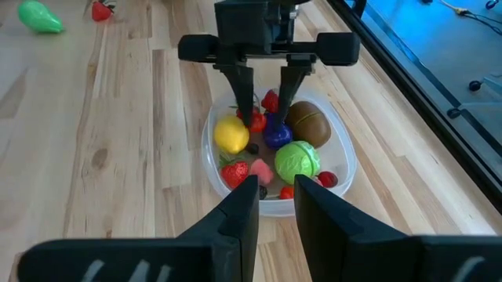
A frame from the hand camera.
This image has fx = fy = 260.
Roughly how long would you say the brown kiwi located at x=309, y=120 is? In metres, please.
0.064 m.

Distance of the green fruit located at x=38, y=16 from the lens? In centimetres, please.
42.1 cm.

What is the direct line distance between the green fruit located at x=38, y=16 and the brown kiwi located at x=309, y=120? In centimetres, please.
47.8 cm.

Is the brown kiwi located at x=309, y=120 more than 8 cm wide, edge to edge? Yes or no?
No.

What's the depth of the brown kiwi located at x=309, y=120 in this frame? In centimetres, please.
31.2 cm.

